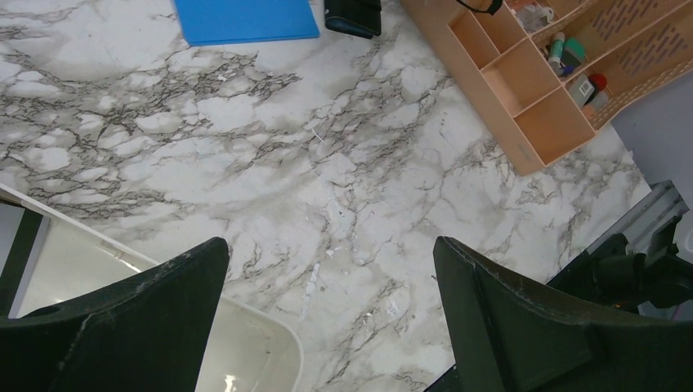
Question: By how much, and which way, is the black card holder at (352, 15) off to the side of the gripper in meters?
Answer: right 0.014m

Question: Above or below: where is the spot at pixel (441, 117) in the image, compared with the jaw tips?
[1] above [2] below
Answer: [1]

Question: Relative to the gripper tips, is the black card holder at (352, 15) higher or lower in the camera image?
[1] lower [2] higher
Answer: [2]

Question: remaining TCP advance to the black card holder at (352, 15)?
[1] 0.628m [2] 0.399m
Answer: [2]

